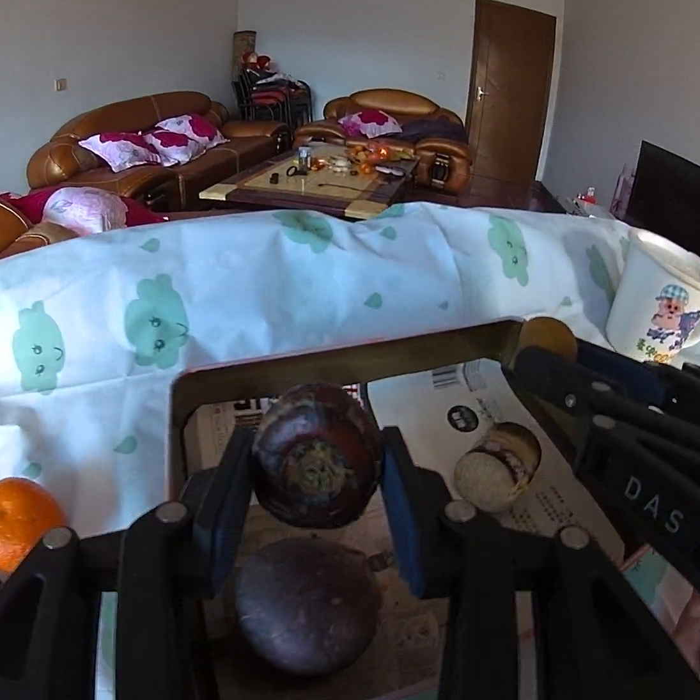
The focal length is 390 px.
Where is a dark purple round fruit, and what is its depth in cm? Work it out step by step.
Pixel: (318, 449)
Edge pixels: (256, 455), (381, 455)
Span in the image = 381 - 256 = 125 px
Real span ≈ 3.5 cm
Depth = focal length * real span / span in the image = 390 * 3.5 / 125 = 10.9 cm
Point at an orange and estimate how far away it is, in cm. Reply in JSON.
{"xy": [15, 512], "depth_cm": 11.8}
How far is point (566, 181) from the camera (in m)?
3.020
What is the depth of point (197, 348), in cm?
24.2
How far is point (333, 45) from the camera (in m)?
3.324
